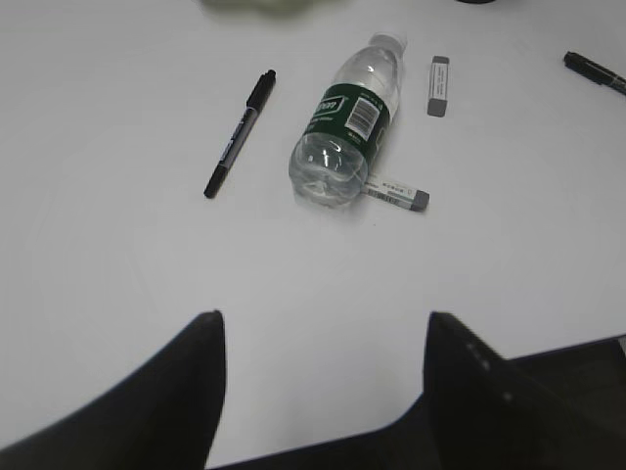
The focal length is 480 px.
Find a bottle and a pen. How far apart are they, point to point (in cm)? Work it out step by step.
Bottle: pixel (334, 156), depth ~ 34.6 cm
Pen: pixel (255, 103), depth ~ 42.1 cm
Offset across the image ~ 8.6 cm
Depth offset = 42.1 - 34.6 = 7.5 cm
Total distance = sqrt(offset across the image**2 + depth offset**2) = sqrt(8.6**2 + 7.5**2) = 11.4 cm
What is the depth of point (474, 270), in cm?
35.9
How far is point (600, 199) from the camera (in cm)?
39.3
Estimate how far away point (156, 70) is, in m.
0.449
